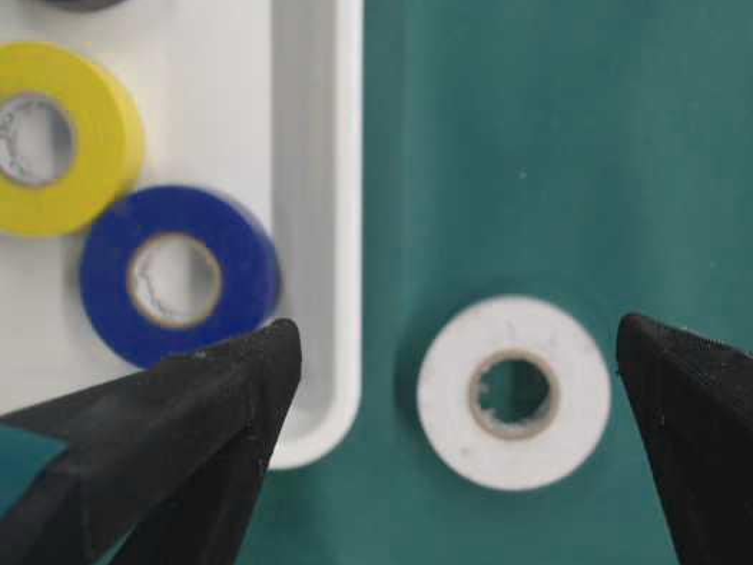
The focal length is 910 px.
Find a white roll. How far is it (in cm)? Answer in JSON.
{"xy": [523, 455], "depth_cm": 36.1}
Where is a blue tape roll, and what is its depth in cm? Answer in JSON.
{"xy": [151, 215], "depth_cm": 35.0}
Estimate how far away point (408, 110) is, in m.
0.363
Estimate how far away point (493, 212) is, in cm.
36.7
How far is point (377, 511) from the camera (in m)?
0.382
